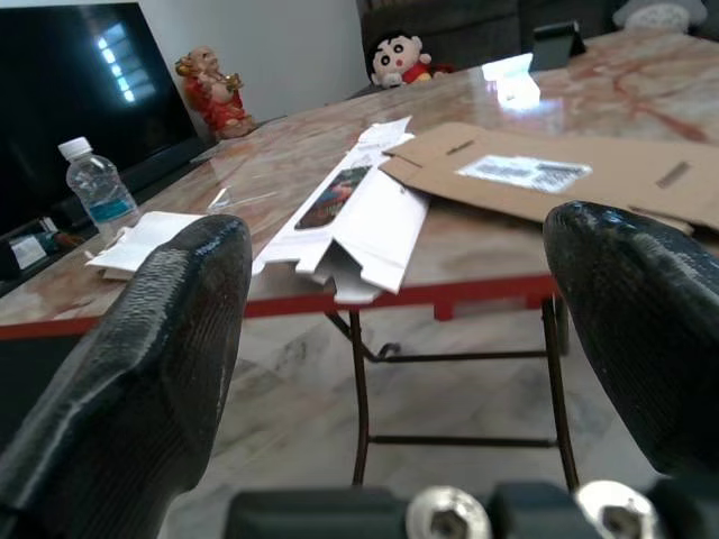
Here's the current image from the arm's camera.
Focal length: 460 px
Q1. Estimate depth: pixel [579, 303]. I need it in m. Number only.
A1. 0.086

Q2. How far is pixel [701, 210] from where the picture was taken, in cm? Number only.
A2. 23.4

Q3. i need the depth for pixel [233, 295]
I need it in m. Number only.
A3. 0.081

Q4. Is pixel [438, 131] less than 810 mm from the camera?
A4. yes

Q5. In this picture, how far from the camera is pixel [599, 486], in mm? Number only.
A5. 53

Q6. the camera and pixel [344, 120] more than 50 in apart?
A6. no

